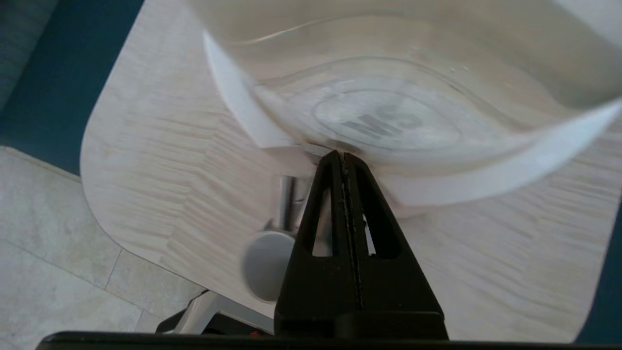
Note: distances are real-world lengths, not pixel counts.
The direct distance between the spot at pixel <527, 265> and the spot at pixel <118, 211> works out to 49.9 cm.
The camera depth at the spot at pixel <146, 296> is 120.1 cm.
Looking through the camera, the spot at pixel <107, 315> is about 121.4 cm away.
